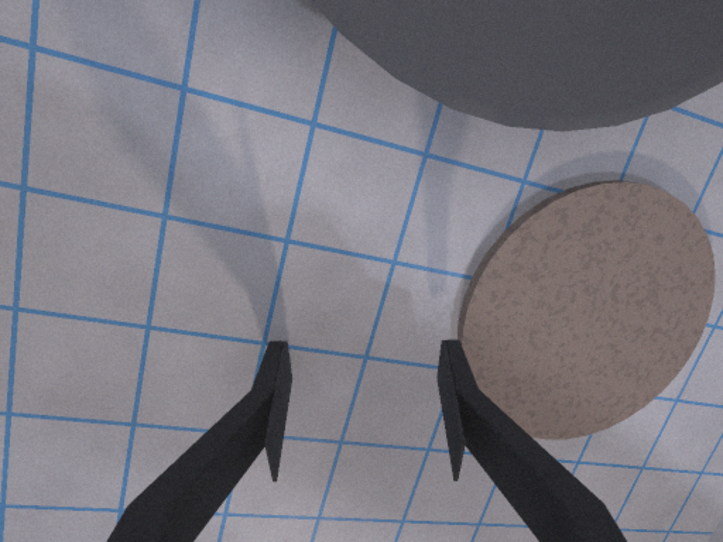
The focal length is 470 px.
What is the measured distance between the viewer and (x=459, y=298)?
14.3cm

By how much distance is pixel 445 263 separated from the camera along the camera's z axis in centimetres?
13.9

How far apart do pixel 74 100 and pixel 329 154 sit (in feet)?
0.193

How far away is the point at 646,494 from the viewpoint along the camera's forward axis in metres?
0.191

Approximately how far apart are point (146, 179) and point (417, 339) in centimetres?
8.7

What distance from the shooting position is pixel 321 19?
11.1 centimetres

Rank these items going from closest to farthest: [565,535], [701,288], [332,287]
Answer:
[565,535] < [332,287] < [701,288]

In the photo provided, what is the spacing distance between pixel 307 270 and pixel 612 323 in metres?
0.100

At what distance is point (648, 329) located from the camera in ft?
0.517

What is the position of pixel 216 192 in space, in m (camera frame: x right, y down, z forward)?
(-0.036, -0.020, 0.119)

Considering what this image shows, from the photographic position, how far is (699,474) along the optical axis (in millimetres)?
194

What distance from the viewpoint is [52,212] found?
113 mm

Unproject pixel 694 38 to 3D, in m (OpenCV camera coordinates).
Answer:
(0.079, -0.055, 0.113)

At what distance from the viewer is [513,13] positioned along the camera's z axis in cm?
11.1

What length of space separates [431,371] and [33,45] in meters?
0.131

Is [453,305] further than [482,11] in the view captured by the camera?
Yes

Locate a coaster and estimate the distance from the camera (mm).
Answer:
(588,306), 149 mm

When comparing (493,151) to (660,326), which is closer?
(493,151)
